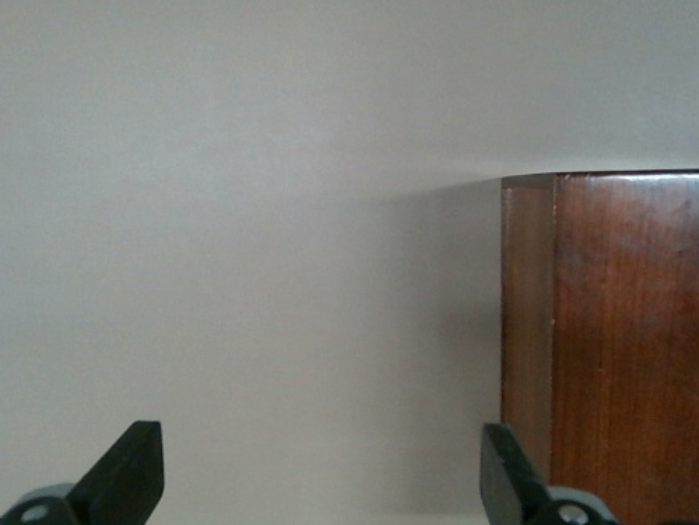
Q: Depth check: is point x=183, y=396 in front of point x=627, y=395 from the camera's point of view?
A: no
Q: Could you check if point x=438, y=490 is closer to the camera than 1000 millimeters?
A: yes
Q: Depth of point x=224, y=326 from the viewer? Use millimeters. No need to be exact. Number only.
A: 665
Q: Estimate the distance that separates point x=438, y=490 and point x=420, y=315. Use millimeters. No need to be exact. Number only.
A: 219
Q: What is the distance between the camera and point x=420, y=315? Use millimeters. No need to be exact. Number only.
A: 641
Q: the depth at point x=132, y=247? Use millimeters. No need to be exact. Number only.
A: 662
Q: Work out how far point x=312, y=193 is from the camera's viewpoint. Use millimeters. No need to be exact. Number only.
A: 633
